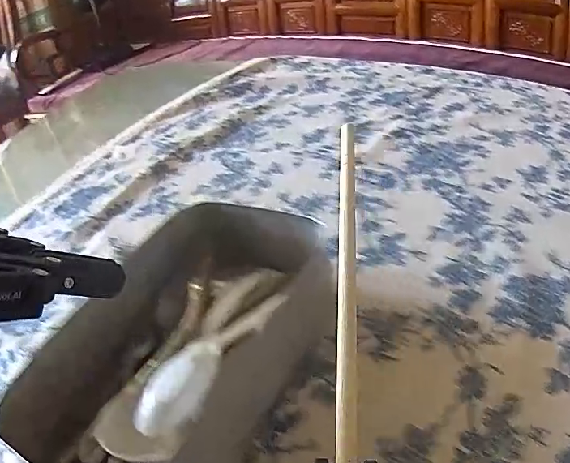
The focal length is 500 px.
Checking: how far is the tray at (228, 398) from my camera right now (cm)?
Answer:
~22.4 cm
What is the distance between the camera and point (230, 8) (cm)?
Answer:
~166.7 cm
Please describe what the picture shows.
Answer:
The picture shows a grey container holding several utensils, including a white spoon-like one, beside a long, thin, light-coloured stick on a surface covered with a blue and white floral cloth, with carved wooden furniture in the background.
Camera-to-point (551, 253) range (cm)?
Answer:
~33.2 cm
Does the camera see point (495, 108) at a greater distance than point (542, 149)?
Answer:
yes
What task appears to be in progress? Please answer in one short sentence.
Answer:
A gripper appears to be handling utensils at a container on a table.
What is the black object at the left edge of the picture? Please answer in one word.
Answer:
Gripper
